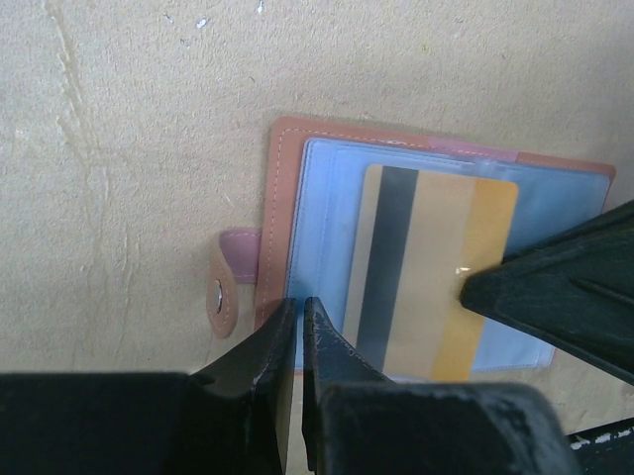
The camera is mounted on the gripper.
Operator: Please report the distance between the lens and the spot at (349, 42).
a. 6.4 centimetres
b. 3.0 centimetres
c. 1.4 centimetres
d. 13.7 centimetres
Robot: d. 13.7 centimetres
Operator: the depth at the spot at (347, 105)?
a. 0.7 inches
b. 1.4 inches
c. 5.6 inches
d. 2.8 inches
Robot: c. 5.6 inches
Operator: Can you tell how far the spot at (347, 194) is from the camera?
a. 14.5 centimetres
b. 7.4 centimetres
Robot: a. 14.5 centimetres
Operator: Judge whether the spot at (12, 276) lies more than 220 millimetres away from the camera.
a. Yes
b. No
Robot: b. No
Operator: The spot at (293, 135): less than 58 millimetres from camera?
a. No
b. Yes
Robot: a. No
